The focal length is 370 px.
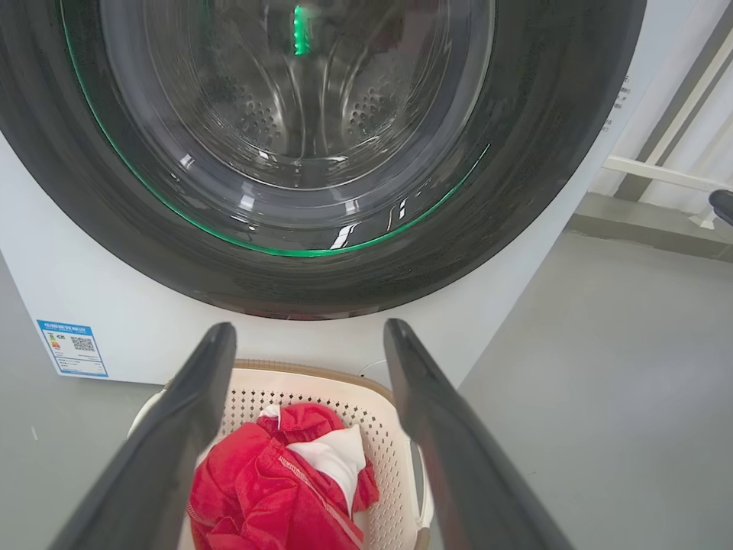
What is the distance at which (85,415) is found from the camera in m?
0.431

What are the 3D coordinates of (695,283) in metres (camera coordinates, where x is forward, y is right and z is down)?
(1.385, 1.150, 0.029)

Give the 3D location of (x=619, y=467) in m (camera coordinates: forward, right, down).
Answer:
(0.676, 0.448, 0.341)

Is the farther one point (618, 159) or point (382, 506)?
point (618, 159)

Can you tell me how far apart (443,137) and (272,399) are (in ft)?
1.178

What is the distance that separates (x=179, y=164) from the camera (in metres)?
0.347

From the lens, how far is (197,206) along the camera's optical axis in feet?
1.187

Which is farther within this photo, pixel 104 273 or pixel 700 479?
pixel 700 479

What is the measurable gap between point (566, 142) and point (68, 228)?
0.470 m

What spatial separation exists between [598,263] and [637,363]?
44.0 centimetres

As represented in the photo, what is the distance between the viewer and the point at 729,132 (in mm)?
1359

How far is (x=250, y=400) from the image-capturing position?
0.456 metres

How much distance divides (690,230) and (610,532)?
136.0 cm

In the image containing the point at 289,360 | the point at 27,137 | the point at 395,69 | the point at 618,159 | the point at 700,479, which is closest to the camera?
the point at 27,137

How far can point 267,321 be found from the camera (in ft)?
1.489

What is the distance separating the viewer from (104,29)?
26.9cm

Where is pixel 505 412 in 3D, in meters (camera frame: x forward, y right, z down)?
(0.682, 0.249, 0.249)

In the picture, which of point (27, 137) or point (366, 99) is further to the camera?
point (366, 99)

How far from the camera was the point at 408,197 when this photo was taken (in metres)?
0.384

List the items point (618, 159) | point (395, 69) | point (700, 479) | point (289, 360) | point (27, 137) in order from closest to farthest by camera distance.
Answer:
1. point (27, 137)
2. point (395, 69)
3. point (289, 360)
4. point (700, 479)
5. point (618, 159)

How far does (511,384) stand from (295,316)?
51.6 cm

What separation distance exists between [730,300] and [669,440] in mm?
928

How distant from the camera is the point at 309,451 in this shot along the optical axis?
402mm
